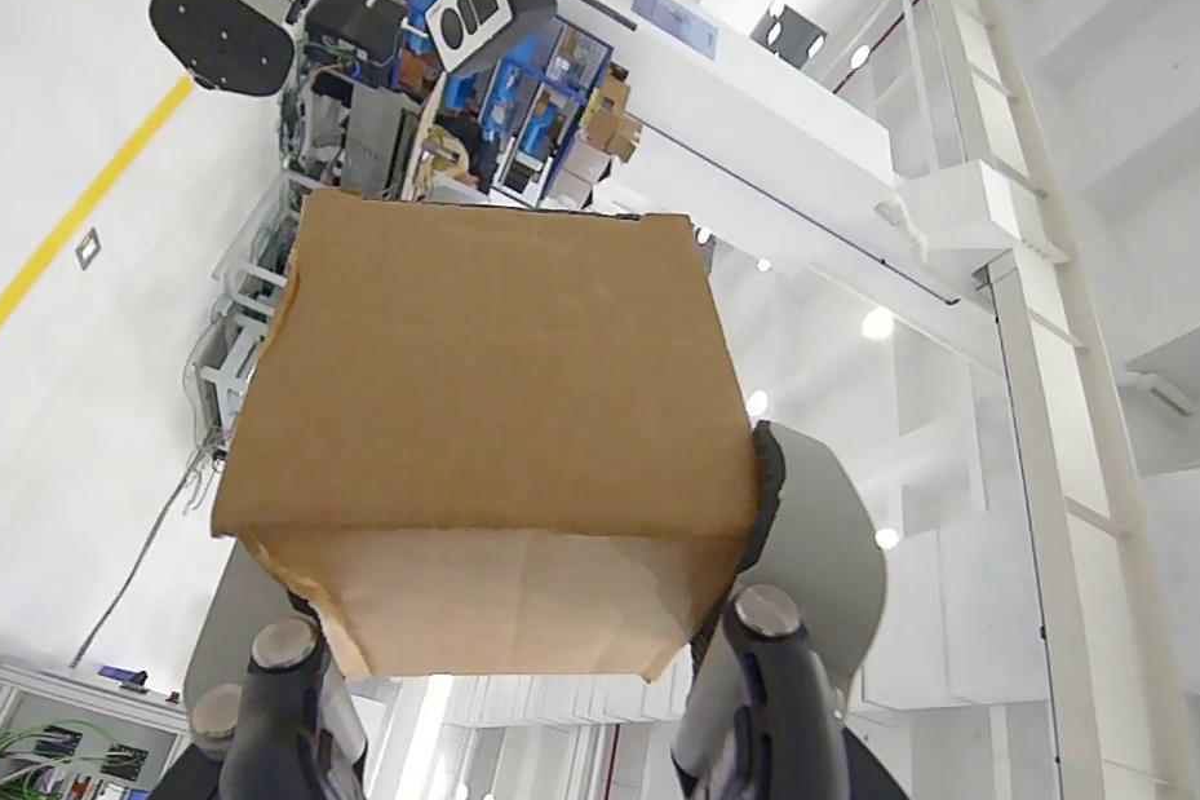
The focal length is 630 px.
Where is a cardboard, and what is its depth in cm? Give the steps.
Location: (494, 455)
Opposite edges: (239, 425), (753, 462)
Span in the image = √((753 - 239)² + (462 - 425)²) = 515 px
Real span ≈ 7.9 cm
Depth = focal length × real span / span in the image = 630 × 7.9 / 515 = 9.7 cm
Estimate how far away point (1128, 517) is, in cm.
292.4
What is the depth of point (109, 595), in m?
3.42
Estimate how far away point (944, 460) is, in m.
3.82
